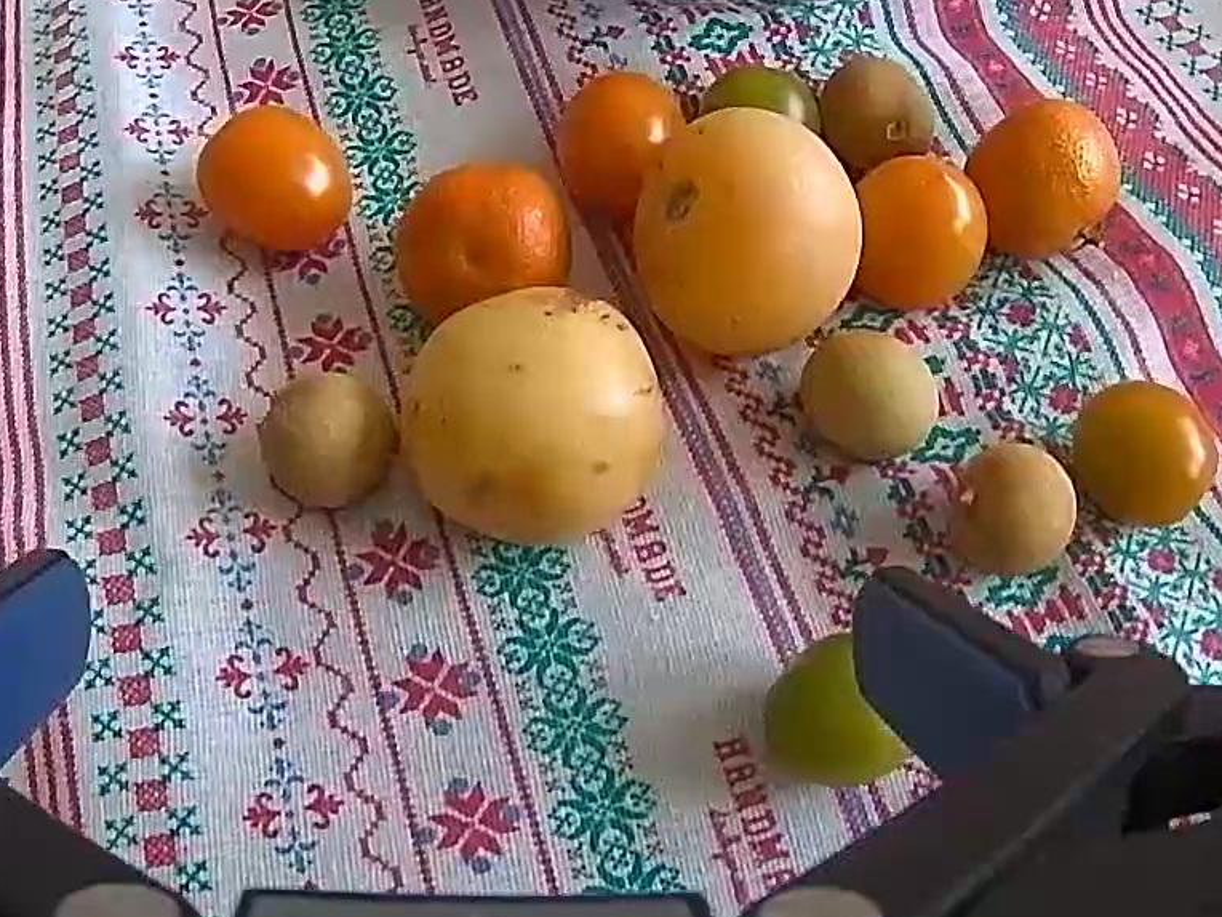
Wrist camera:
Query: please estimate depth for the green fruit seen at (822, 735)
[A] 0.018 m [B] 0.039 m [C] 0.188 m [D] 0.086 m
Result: [C] 0.188 m
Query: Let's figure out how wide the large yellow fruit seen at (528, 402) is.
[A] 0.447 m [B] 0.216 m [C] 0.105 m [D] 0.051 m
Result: [D] 0.051 m
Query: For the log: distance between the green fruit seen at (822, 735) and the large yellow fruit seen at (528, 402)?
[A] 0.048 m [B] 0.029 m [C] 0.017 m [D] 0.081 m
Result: [D] 0.081 m
